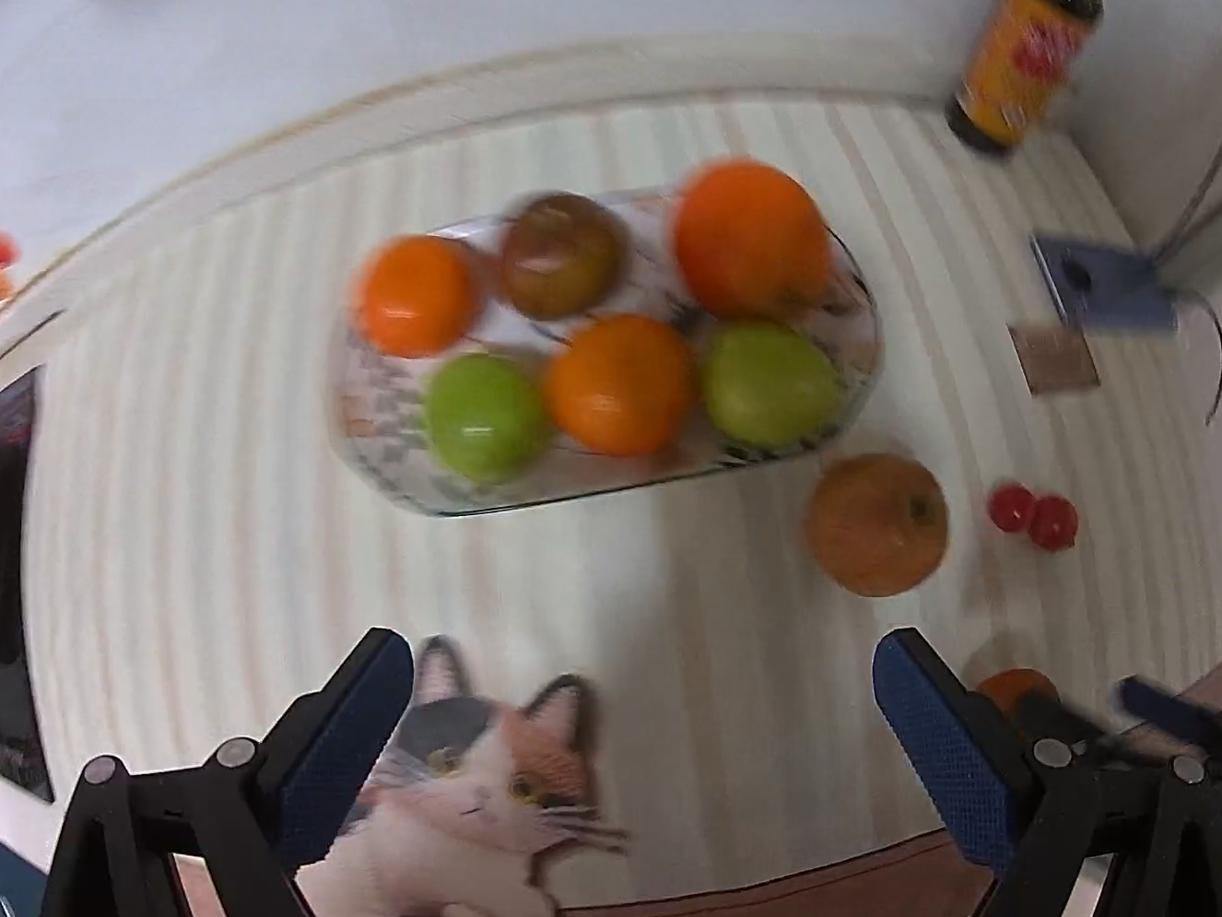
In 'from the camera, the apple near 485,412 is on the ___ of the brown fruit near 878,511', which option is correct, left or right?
left
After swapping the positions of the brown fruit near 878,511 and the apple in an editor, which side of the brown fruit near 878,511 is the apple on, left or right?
right
